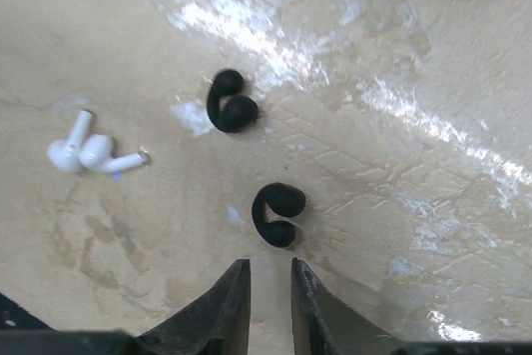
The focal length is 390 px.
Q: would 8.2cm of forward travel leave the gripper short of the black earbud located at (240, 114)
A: nope
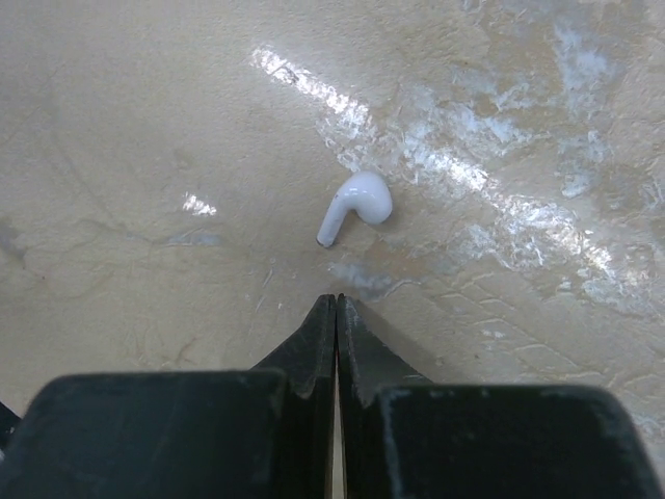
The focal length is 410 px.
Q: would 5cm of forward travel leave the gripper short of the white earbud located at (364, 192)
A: nope
